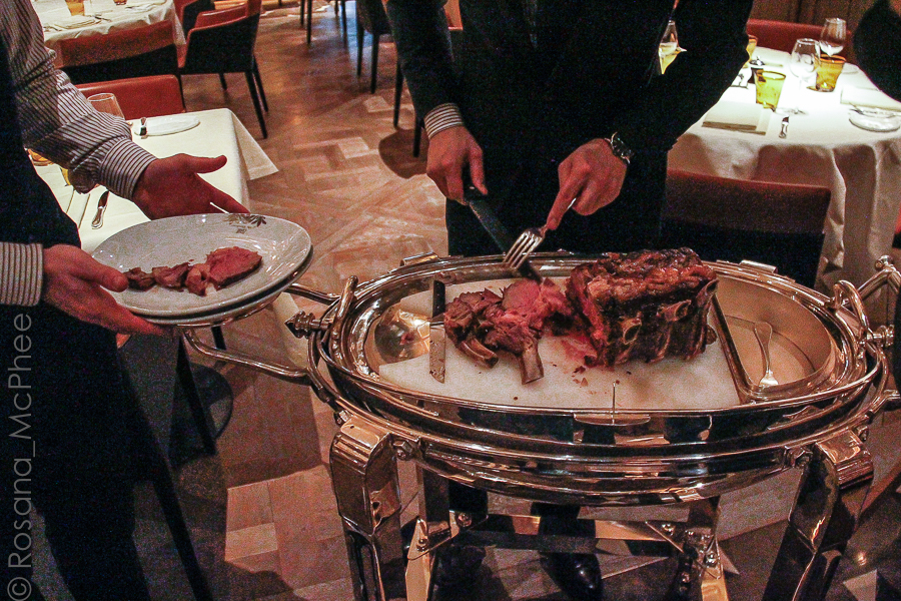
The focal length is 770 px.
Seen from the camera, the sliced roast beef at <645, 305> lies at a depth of 85.9 centimeters.
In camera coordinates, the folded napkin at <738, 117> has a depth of 180.5 centimeters.
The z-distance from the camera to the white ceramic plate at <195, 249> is 99.1 centimeters.
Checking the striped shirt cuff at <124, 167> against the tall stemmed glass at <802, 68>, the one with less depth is the striped shirt cuff.
